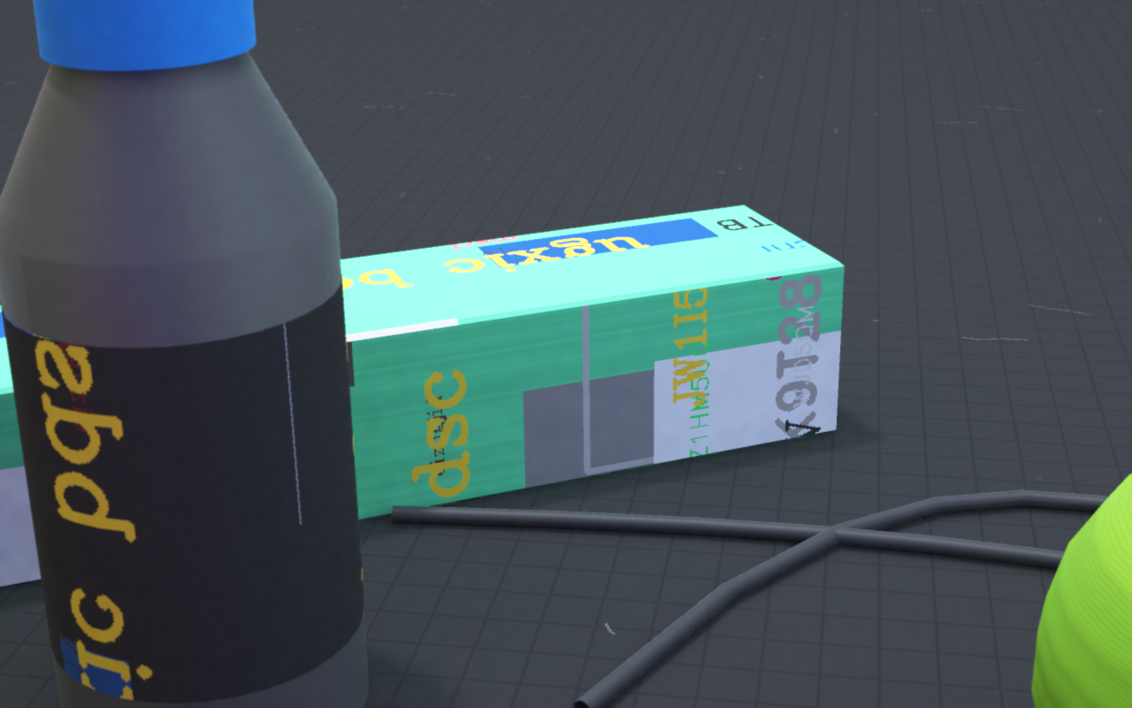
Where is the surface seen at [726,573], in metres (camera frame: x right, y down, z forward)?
(0.030, 0.041, 0.320)

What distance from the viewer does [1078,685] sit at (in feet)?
0.69

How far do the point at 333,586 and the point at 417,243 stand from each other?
24.9 centimetres

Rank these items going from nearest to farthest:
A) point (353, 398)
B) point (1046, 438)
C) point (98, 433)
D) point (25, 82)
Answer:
point (98, 433) < point (353, 398) < point (1046, 438) < point (25, 82)

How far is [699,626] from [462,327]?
7.7 centimetres

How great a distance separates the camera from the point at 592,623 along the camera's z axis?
0.997 feet

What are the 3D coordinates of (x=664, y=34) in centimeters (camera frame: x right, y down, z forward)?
(4.5, -14.5, 77.8)

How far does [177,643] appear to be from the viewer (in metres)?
0.25

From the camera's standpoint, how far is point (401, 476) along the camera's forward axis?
13.40 inches

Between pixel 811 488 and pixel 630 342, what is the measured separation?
0.05 m

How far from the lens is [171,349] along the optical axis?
0.23 meters

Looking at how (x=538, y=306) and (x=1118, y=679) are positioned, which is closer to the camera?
(x=1118, y=679)

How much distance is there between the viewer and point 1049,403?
390mm

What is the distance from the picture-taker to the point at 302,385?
24.8cm

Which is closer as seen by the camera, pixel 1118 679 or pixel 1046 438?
pixel 1118 679

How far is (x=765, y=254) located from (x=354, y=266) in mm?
88

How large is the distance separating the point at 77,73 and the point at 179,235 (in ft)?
0.09

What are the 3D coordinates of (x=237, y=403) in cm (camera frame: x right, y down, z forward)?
(-4.6, 0.7, 24.1)

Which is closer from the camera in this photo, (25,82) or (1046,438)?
(1046,438)

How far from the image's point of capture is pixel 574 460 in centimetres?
35.4

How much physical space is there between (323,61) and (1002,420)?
43.0 cm

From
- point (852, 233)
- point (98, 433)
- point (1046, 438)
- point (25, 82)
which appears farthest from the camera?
point (25, 82)

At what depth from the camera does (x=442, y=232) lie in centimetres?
51.3
